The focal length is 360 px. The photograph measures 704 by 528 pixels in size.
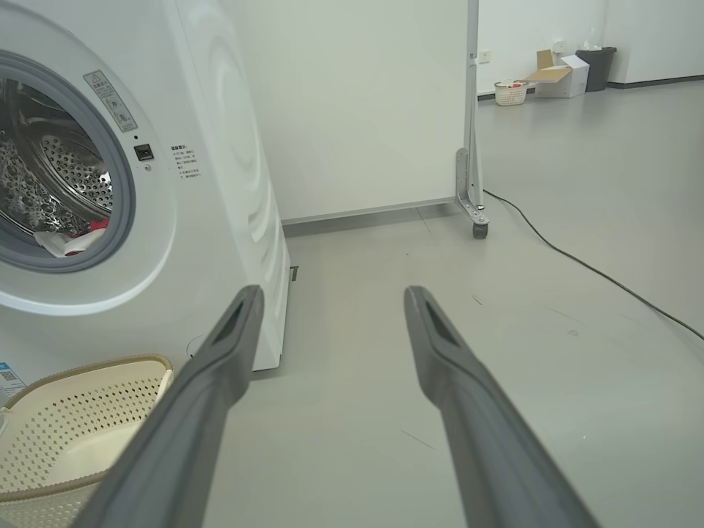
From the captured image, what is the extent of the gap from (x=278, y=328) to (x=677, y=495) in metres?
0.670

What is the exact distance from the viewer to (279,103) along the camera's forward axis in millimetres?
1049

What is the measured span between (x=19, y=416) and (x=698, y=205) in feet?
6.004

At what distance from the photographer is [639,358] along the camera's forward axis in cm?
70.5

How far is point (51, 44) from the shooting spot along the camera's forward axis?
413 mm

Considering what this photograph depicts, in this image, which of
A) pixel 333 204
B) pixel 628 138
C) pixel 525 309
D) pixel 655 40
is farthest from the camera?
pixel 655 40

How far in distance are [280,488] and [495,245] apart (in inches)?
35.62

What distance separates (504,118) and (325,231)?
1.890 meters

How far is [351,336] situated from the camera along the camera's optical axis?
830mm

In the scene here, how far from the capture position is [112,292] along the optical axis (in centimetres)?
58.6

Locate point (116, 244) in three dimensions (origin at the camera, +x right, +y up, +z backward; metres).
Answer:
(-0.371, 0.032, -0.548)

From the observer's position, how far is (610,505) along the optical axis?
47.9cm

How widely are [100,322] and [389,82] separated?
93.2 centimetres

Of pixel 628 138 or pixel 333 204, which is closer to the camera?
pixel 333 204

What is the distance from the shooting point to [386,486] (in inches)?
20.46

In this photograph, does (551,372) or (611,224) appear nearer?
(551,372)

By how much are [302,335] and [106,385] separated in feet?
1.328

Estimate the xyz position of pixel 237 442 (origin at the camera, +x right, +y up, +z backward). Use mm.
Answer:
(-198, -310, -600)

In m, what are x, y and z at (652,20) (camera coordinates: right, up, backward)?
(2.114, 1.718, -2.766)

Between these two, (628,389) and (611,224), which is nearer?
(628,389)

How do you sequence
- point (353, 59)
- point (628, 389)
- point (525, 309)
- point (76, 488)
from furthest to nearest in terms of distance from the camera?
point (353, 59)
point (525, 309)
point (628, 389)
point (76, 488)

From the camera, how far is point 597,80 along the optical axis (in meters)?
2.991

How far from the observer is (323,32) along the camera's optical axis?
97.8cm
